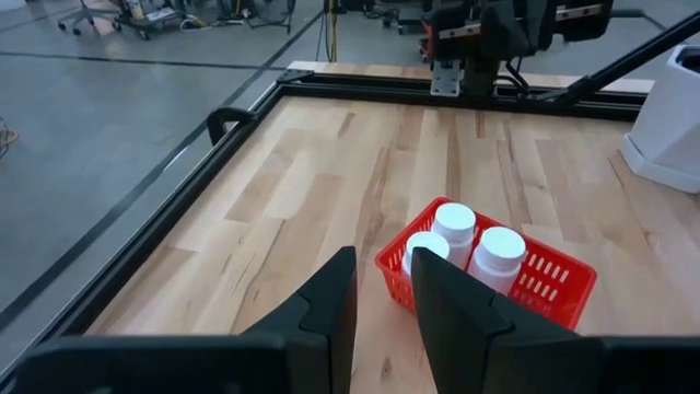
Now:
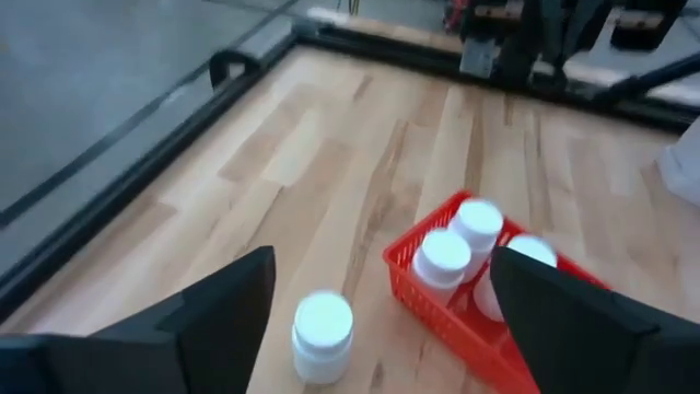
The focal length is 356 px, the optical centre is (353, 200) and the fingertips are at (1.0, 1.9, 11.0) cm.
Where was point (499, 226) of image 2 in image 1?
[472, 222]
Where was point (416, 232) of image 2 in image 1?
[402, 238]
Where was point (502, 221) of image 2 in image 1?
[475, 218]
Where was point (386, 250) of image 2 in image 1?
[377, 256]
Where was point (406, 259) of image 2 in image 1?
[398, 263]
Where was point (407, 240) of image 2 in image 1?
[395, 246]
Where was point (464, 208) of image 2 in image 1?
[439, 211]
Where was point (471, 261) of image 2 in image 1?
[451, 255]
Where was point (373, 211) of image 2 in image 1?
[367, 230]
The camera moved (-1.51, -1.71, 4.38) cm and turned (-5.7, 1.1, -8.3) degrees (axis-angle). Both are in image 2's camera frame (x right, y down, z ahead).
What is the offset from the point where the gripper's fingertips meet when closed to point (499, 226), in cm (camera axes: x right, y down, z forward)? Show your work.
Same point in image 1: (472, 222)
Lens distortion: small
Without the rotation = (472, 222) rotated by (5.7, -1.1, 8.3) degrees = (462, 203)
Disparity in x = 462 - 499 = -37 px
Pixels from centre = 462 - 353 = 109 px
Depth = (focal length · move right - pixels from centre · move ahead) / disparity = (356 · (-1.51) - 109 · 4.38) / (-37) = (-537.56 - 477.42) / (-37) = -1014.98 / (-37) = 27.4 cm
Right of the camera = (x - centre x) · depth / focal length = (499 - 353) · 27.4 / 356 = 11.2 cm
Down from the camera = (y - centre y) · depth / focal length = (226 - 200) · 27.4 / 356 = 2.0 cm
From the fingertips = (right, down, depth) - fingertips = (11.2, 2.0, 27.4) - (1.0, 1.9, 11.0) = (10.2, 0.1, 16.4) cm
Between the fingers? no
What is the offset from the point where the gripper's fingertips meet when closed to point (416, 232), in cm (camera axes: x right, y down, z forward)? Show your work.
Same point in image 1: (402, 238)
Lens distortion: small
Without the rotation = (402, 238) rotated by (5.7, -1.1, 8.3) degrees = (391, 209)
Disparity in x = 391 - 416 = -25 px
Pixels from centre = 391 - 353 = 38 px
Depth = (focal length · move right - pixels from centre · move ahead) / disparity = (356 · (-1.51) - 38 · 4.38) / (-25) = (-537.56 - 166.44) / (-25) = -704 / (-25) = 28.2 cm
Right of the camera = (x - centre x) · depth / focal length = (416 - 353) · 28.2 / 356 = 5.0 cm
Down from the camera = (y - centre y) · depth / focal length = (232 - 200) · 28.2 / 356 = 2.5 cm
From the fingertips = (right, down, depth) - fingertips = (5.0, 2.5, 28.2) - (1.0, 1.9, 11.0) = (4.0, 0.6, 17.2) cm
Between the fingers? no
